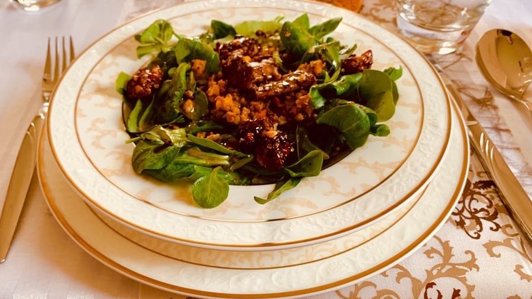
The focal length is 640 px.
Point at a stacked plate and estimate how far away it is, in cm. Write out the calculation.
Pixel: (243, 227)
Edge pixels: (42, 175), (464, 178)
Size in pixels = sqrt((464 - 42)^2 + (178 - 175)^2) = 422 px
Actual size: about 25.5 cm
Distance = focal length * actual size / size in pixels = 640 * 25.5 / 422 = 38.7 cm
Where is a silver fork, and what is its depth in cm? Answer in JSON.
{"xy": [31, 148], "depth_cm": 46.0}
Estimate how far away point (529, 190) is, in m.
0.426
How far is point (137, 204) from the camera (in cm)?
37.4
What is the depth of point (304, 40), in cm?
49.0
